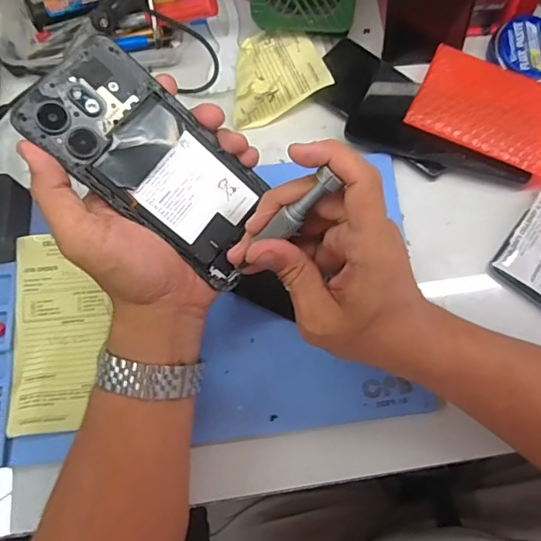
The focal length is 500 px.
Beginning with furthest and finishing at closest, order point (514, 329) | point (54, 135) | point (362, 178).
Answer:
point (514, 329), point (54, 135), point (362, 178)

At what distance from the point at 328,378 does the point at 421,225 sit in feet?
0.50

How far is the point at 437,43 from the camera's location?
0.44 meters

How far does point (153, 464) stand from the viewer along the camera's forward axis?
0.34m

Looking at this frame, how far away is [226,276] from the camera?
0.34 meters

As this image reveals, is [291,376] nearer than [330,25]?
Yes

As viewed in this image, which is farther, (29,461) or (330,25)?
(330,25)

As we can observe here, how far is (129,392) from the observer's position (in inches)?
12.48

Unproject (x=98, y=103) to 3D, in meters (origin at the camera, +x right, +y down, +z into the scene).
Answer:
(-0.101, -0.100, 0.302)

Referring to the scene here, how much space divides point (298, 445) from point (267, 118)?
0.932ft

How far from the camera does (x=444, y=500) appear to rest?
1.669 feet

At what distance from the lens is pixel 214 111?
32.1 cm

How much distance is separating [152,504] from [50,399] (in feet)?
0.37

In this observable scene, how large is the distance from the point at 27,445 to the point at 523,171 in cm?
43.9

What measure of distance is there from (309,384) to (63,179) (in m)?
0.22

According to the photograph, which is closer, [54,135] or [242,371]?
[54,135]

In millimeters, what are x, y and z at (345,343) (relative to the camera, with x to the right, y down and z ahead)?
(45, 43, 297)

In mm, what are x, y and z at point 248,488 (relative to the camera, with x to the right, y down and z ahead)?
(-14, 156, 375)

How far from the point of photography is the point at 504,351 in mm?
313

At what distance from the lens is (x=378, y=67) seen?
463mm

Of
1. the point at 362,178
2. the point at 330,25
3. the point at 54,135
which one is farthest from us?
the point at 330,25

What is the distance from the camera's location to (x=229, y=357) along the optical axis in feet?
1.29

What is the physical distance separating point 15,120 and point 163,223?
9.8 centimetres
